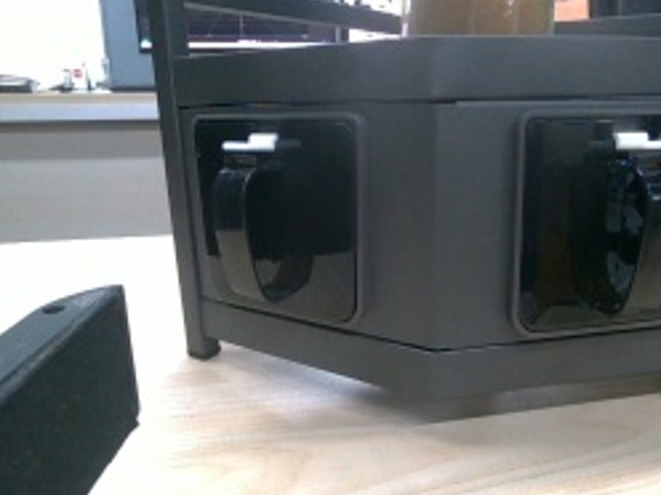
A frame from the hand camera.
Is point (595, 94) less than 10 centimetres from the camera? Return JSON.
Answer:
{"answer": false}
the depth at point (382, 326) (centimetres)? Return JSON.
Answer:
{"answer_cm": 20.7}
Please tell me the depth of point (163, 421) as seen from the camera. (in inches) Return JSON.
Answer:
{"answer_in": 8.7}
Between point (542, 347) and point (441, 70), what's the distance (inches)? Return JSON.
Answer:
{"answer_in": 4.0}
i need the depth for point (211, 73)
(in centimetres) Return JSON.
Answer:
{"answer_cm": 22.8}
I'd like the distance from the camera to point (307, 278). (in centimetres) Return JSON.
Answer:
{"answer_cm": 21.7}
